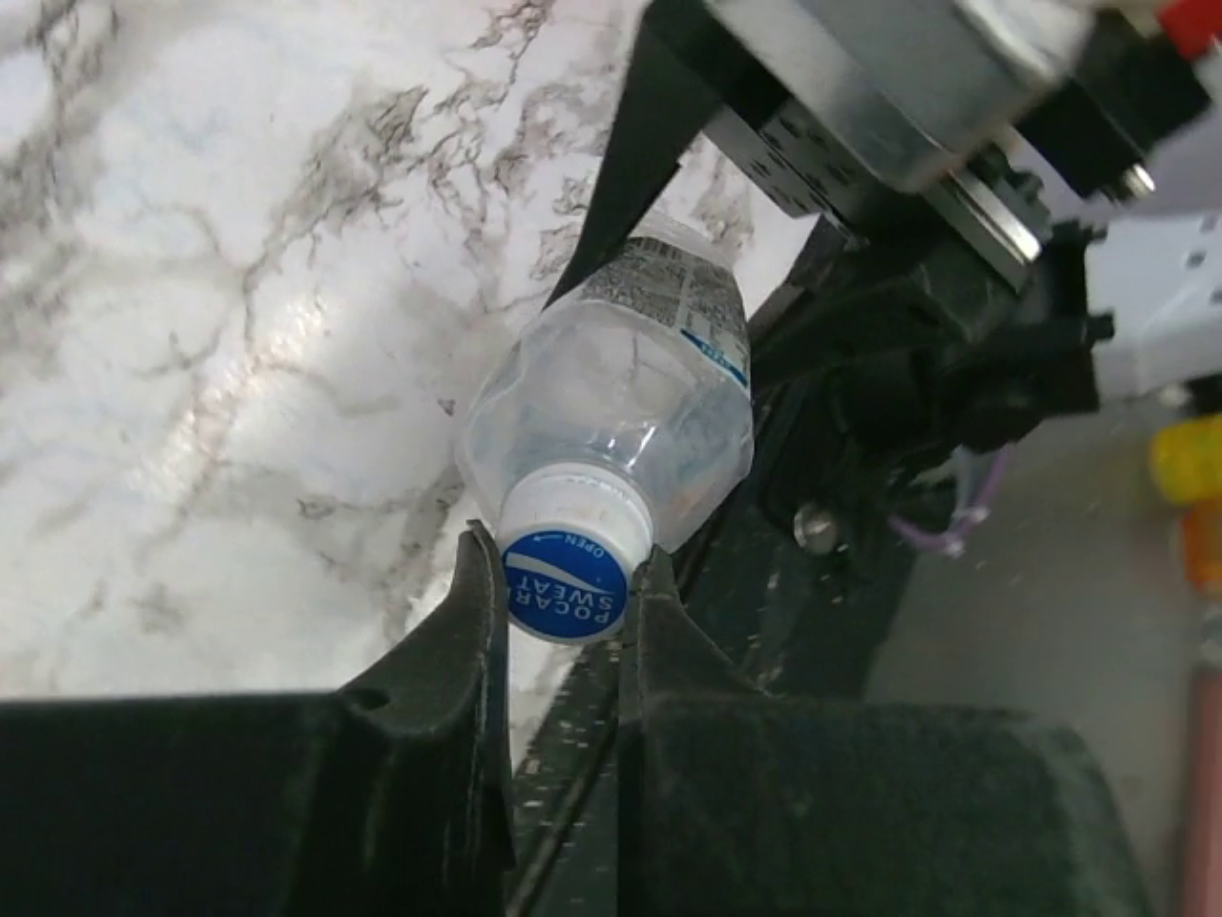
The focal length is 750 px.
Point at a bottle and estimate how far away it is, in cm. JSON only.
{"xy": [604, 440], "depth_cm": 15.8}
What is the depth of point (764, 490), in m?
0.40
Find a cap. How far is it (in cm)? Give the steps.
Pixel: (575, 533)
Edges: (499, 529), (630, 572)
Apparent span = √((630 − 499)² + (572 − 529)²) = 138 px
Actual span ≈ 2.5 cm
Distance from the camera = focal length × actual span ÷ apparent span = 750 × 2.5 ÷ 138 = 13.6 cm
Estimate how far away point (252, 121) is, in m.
0.30
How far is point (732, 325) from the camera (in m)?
0.20
